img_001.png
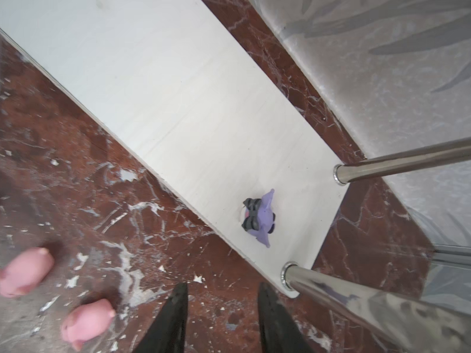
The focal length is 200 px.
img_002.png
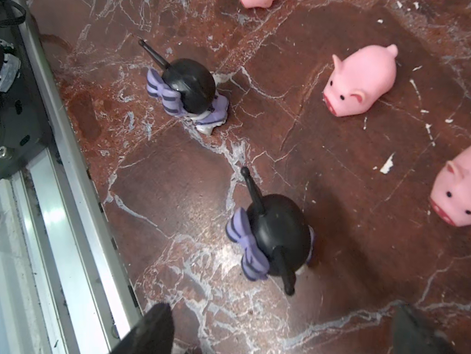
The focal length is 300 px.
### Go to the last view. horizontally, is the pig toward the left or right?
Right.

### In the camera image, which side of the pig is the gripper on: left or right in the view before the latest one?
Right.

